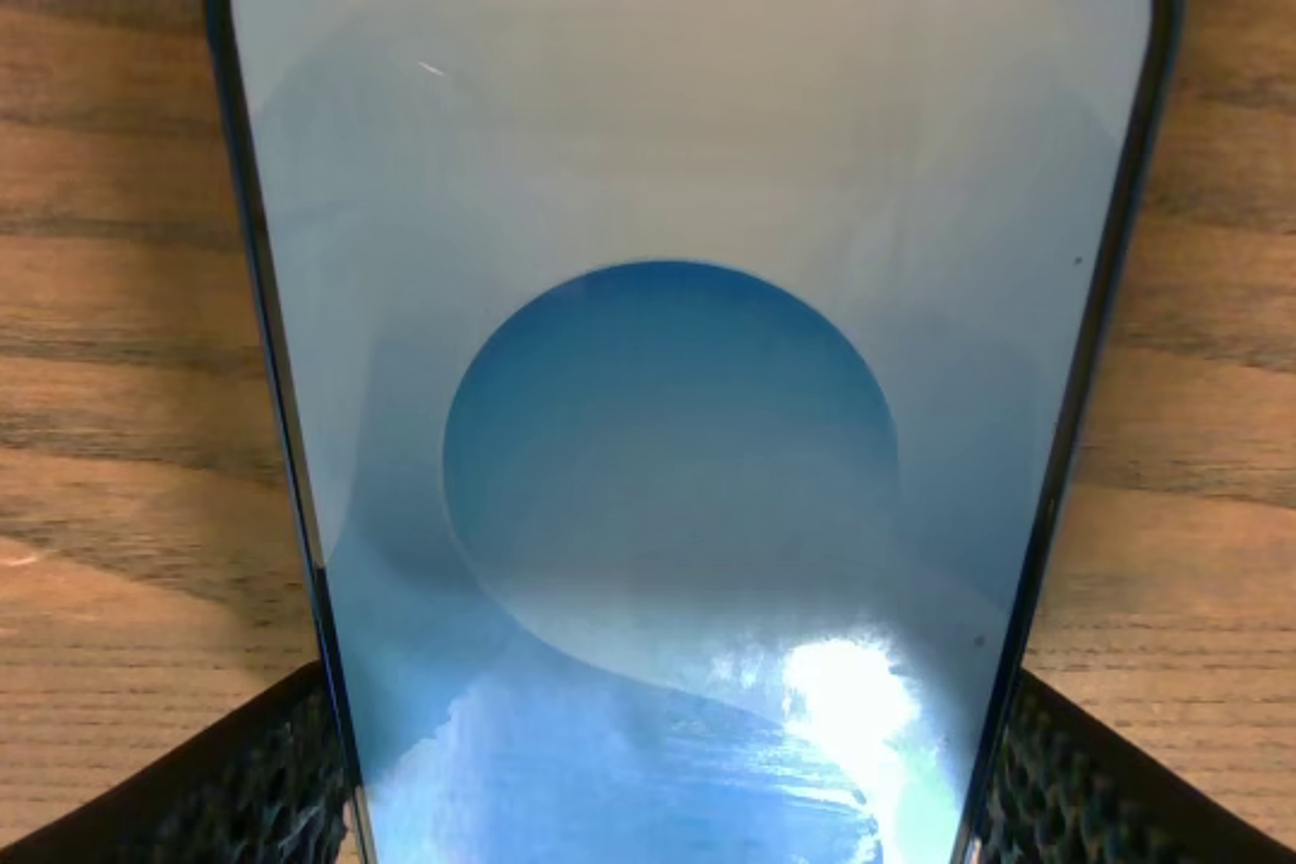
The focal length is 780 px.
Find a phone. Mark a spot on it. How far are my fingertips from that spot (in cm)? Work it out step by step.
Where the fingertips would meet: pixel (665, 709), depth ≈ 9.5 cm
Phone: pixel (685, 248), depth ≈ 6.6 cm
Ahead = object depth - fingertip depth = 6.6 - 9.5 = -2.9 cm
Right of the fingertips ≈ 0.2 cm
Down from the fingertips ≈ -4.9 cm
Distance = √(ahead² + right² + down²) = √((-2.9)² + 0.2² + (-4.9)²) = 5.7 cm
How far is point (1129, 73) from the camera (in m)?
0.062
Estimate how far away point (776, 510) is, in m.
0.075
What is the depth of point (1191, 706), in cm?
9.6
